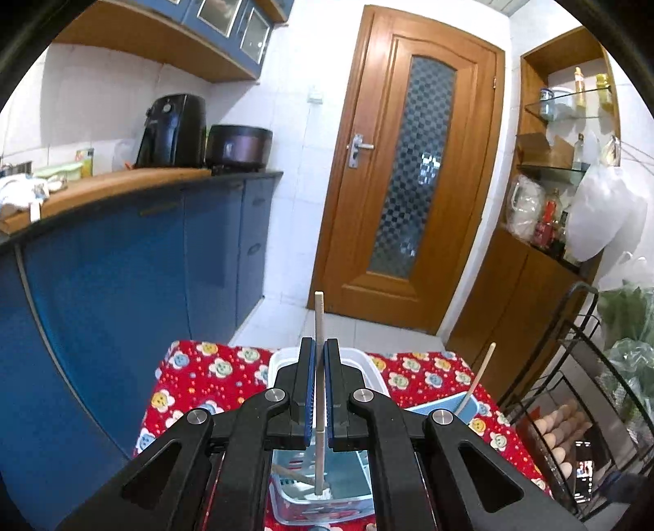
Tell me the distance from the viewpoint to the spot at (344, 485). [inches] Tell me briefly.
Close to 7.1 inches.
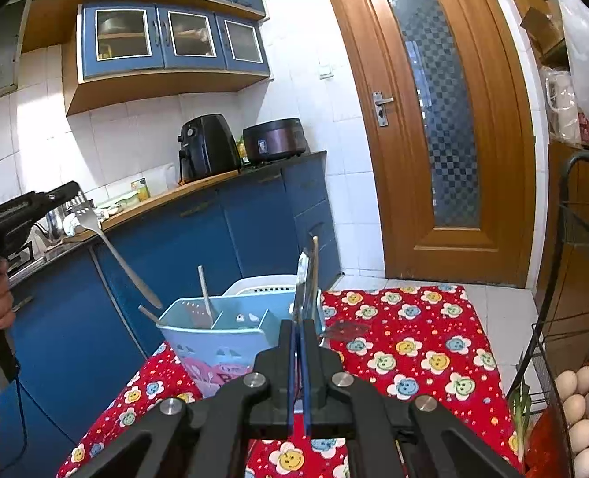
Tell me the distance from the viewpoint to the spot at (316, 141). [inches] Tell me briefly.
Close to 58.6 inches.
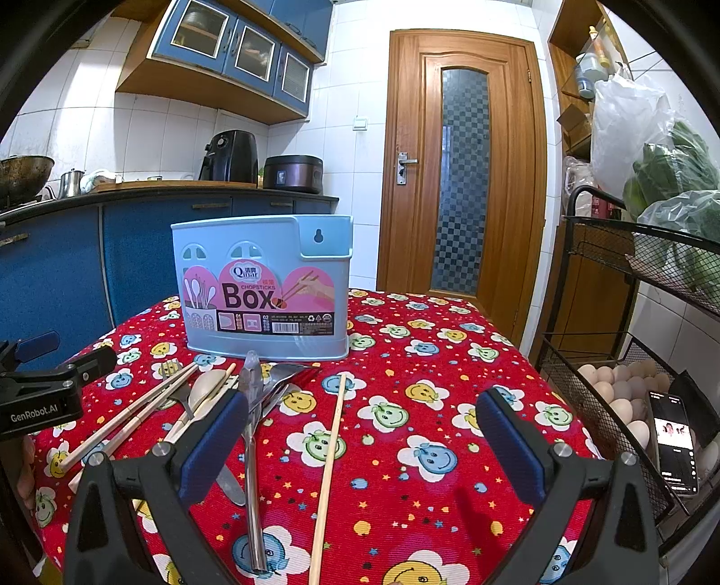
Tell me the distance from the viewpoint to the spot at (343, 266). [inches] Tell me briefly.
Close to 9.9 inches.
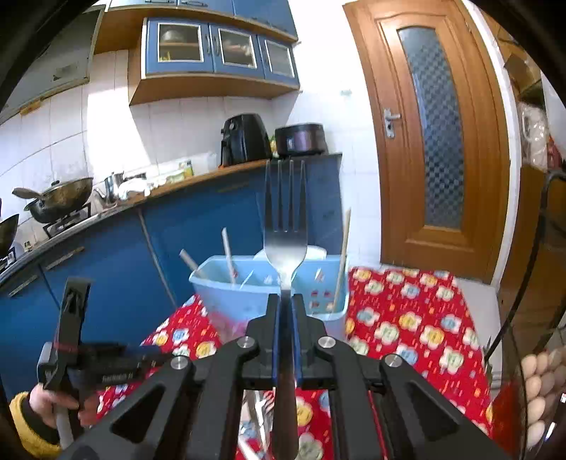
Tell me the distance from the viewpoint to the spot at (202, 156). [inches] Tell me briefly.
Close to 46.2 inches.
